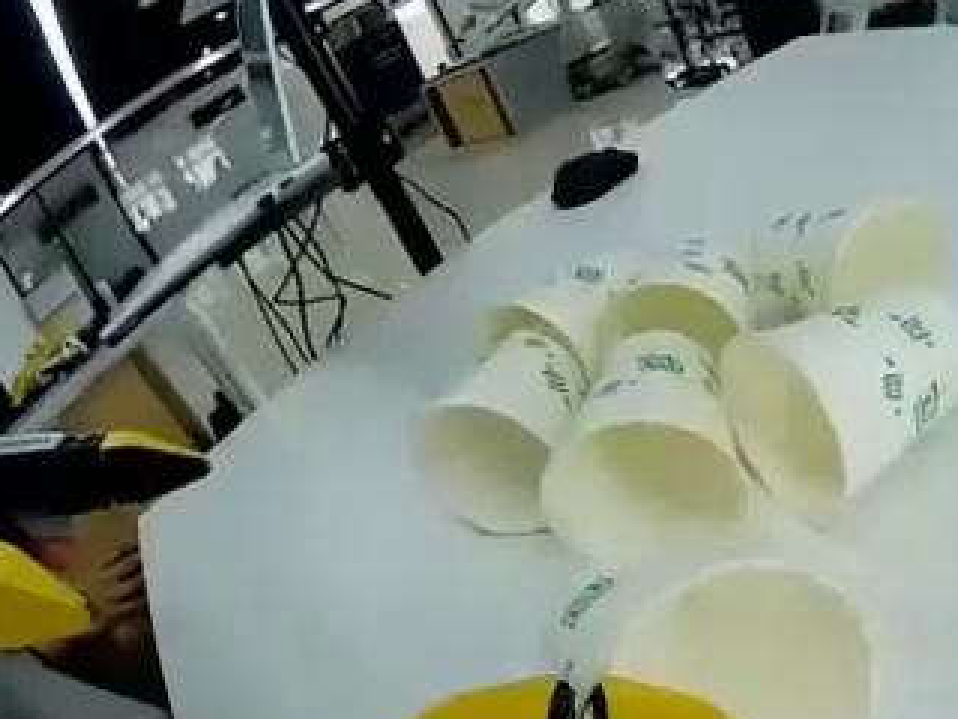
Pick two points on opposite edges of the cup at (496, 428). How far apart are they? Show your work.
Real span ≈ 9.3 cm
Opposite edges: (467, 522), (527, 331)
Span in pixels = √((527 - 467)² + (522 - 331)²) = 200 px
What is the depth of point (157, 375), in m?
1.70
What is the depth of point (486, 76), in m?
4.28
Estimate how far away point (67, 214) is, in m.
4.43
